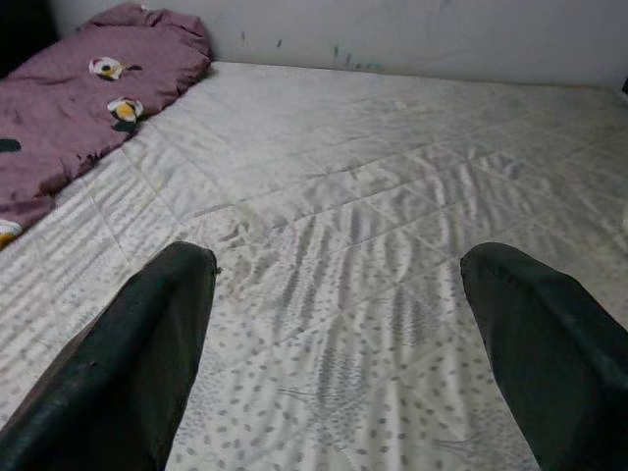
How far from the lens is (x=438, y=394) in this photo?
413mm

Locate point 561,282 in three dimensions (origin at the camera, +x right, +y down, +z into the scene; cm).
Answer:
(4.6, 0.9, 7.4)

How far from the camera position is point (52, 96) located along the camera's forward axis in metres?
0.976

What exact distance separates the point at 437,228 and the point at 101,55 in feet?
3.543

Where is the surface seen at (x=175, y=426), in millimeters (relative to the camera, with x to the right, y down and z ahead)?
(-27, 37, 77)

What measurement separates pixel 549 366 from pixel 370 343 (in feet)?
1.334

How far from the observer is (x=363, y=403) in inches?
15.91

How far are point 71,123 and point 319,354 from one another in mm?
787

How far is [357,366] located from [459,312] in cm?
15.5

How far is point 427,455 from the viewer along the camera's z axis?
0.366 meters

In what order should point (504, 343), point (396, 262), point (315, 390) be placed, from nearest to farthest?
point (504, 343) → point (315, 390) → point (396, 262)

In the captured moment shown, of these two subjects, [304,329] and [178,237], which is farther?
[178,237]

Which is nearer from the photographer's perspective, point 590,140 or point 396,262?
point 396,262

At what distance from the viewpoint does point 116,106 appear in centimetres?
90.9

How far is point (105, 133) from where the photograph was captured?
0.857 m

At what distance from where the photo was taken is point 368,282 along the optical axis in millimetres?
540

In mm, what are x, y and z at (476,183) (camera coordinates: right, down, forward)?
(302, -88, 752)

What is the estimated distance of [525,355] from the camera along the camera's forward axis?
0.253 ft

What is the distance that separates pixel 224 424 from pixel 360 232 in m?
0.342

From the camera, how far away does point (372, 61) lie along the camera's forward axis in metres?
1.269

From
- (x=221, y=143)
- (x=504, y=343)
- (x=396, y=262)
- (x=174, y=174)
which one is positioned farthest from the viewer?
(x=221, y=143)

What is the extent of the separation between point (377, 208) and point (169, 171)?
401 mm

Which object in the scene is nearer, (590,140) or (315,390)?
(315,390)
